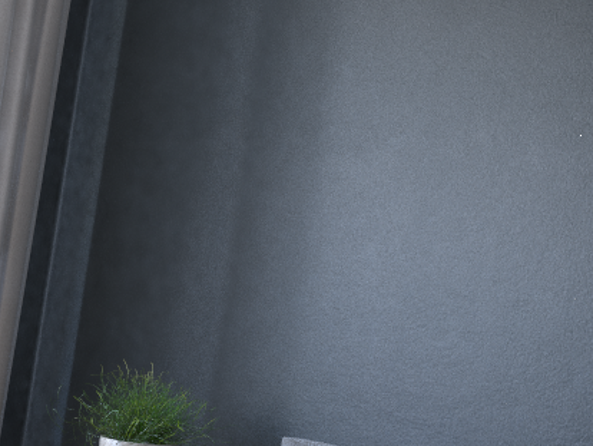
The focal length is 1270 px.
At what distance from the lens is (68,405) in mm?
4771

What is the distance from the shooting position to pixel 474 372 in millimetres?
3784

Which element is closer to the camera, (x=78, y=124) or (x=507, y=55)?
(x=507, y=55)

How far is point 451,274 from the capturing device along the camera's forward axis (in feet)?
12.7

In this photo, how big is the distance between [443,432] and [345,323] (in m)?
0.50

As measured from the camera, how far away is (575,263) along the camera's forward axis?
11.9ft

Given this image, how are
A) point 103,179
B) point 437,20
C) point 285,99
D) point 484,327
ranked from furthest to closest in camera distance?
point 103,179
point 285,99
point 437,20
point 484,327

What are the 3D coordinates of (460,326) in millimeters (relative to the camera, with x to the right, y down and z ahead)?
(497, 314, 3836)

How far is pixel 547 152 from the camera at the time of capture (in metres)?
3.75

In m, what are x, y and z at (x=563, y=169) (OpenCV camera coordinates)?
(0.79, -0.16, 3.71)

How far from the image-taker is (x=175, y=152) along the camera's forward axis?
464 cm

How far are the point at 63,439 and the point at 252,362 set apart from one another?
896 mm

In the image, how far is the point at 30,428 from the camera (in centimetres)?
487

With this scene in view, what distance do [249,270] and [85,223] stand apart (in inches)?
31.9

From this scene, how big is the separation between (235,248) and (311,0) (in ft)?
2.90

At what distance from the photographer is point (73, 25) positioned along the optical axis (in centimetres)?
496

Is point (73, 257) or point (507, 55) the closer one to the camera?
point (507, 55)

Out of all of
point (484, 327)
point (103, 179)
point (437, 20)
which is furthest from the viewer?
point (103, 179)

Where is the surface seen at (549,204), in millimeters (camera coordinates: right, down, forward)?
(748, -56, 3718)

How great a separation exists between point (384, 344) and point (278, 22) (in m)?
1.21

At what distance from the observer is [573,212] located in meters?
3.67

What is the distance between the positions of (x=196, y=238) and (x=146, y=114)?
0.54m

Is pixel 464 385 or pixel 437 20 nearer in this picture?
pixel 464 385
